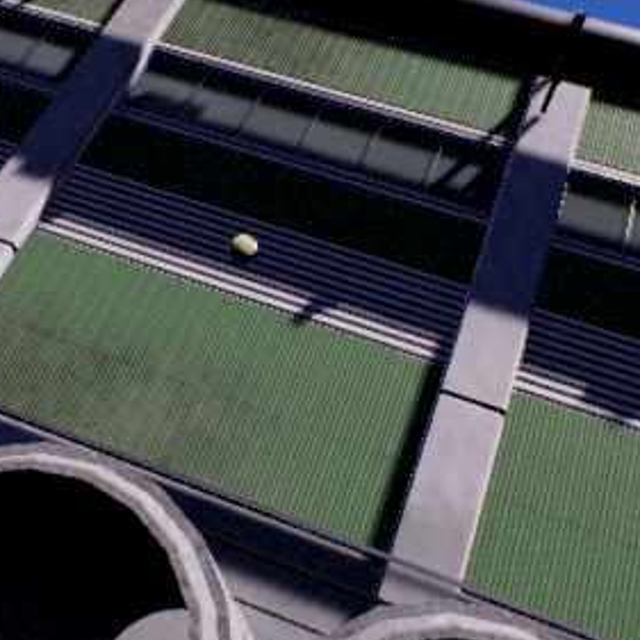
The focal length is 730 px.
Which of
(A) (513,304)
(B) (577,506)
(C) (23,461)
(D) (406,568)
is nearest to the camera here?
(C) (23,461)

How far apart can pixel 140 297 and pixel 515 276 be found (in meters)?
5.88

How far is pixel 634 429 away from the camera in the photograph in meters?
10.6

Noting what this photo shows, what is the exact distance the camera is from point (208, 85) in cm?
1368

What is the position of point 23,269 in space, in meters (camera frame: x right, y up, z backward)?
(-4.74, 0.80, -11.48)

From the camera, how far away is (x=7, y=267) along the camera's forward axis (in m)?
11.5

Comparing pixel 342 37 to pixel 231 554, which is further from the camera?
pixel 342 37

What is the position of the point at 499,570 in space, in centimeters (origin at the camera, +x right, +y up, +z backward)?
(234, -327, -957)

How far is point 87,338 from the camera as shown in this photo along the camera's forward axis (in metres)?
10.9

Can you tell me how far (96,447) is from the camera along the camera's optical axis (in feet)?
32.4

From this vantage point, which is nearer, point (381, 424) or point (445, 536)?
point (445, 536)

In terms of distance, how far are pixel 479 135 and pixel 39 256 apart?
309 inches

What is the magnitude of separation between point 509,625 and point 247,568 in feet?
21.9

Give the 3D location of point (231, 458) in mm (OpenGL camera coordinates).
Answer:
(-1256, -1945, -10143)

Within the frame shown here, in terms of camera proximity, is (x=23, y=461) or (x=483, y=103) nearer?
(x=23, y=461)

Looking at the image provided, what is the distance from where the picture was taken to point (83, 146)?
496 inches

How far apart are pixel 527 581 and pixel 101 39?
1181 cm

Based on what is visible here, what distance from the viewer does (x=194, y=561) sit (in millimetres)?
3359

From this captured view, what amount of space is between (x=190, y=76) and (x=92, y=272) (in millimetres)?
4621

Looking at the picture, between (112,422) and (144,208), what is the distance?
3.80m

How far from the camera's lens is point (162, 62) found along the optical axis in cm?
1392

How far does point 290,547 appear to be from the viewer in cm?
960

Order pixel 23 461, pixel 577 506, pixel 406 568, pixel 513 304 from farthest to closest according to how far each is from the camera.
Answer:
pixel 513 304 > pixel 577 506 > pixel 406 568 > pixel 23 461
